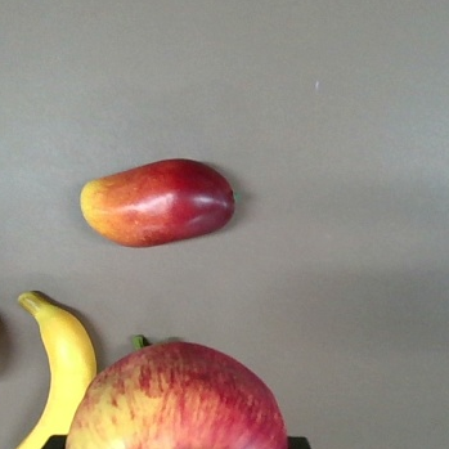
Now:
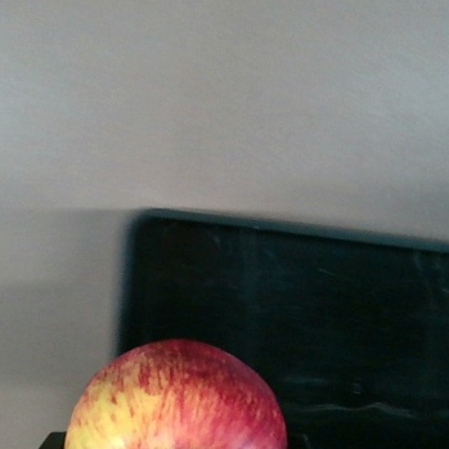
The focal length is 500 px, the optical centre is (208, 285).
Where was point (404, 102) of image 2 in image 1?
out of view
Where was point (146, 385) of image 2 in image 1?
moved
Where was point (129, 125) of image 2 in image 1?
[417, 279]
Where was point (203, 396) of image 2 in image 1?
moved
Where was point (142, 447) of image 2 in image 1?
moved
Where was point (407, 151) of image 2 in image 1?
out of view
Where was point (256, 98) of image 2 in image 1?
out of view
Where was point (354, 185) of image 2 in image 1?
out of view
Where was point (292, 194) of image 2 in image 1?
out of view
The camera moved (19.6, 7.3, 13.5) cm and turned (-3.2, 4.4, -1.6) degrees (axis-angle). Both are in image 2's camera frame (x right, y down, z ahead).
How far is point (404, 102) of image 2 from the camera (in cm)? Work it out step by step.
Same point in image 1: out of view, so can't triangulate
Depth: about 30.5 cm
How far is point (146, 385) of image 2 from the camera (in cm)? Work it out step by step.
Same point in image 1: it moved, so can't triangulate
Depth: about 13.8 cm
